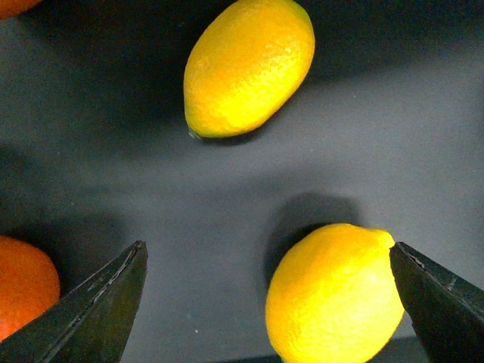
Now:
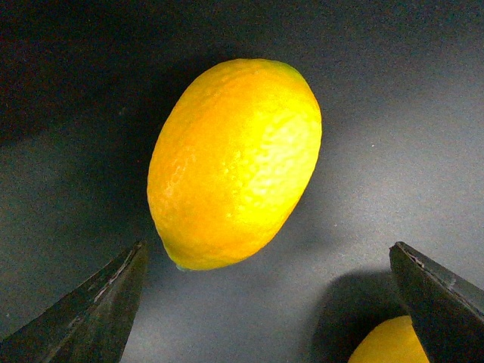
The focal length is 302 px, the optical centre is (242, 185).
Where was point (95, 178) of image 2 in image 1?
[150, 67]
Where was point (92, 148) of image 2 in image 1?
[154, 45]
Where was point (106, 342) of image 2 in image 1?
on the gripper
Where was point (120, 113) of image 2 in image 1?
[180, 25]
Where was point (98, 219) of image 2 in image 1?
[144, 97]
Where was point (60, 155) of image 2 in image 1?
[130, 45]
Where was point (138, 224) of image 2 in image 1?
[171, 107]
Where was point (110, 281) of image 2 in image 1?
on the gripper
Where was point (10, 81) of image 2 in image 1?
out of view
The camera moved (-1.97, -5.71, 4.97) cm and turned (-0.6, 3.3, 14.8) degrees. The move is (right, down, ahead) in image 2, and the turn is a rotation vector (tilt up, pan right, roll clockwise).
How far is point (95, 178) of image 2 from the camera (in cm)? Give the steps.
Match in image 1: (150, 67)
Lens distortion: small
With the camera's turn undone = (150, 67) rotated by (0.6, -3.3, -14.8) degrees = (102, 91)
Parallax in y = 91 - 178 = -87 px
Pixels from centre = 91 - 185 = -94 px
Depth = (focal length * move down - pixels from centre * move ahead) / parallax = (302 * (-5.71) - (-94) * 4.97) / (-87) = (-1724.42 - (-467.18)) / (-87) = -1257.24 / (-87) = 14.5 cm
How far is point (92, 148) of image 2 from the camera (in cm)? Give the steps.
Match in image 1: (154, 45)
Lens distortion: small
With the camera's turn undone = (154, 45) rotated by (0.6, -3.3, -14.8) degrees = (100, 68)
Parallax in y = 68 - 148 = -80 px
Pixels from centre = 68 - 185 = -117 px
Depth = (focal length * move down - pixels from centre * move ahead) / parallax = (302 * (-5.71) - (-117) * 4.97) / (-80) = (-1724.42 - (-581.49)) / (-80) = -1142.93 / (-80) = 14.3 cm
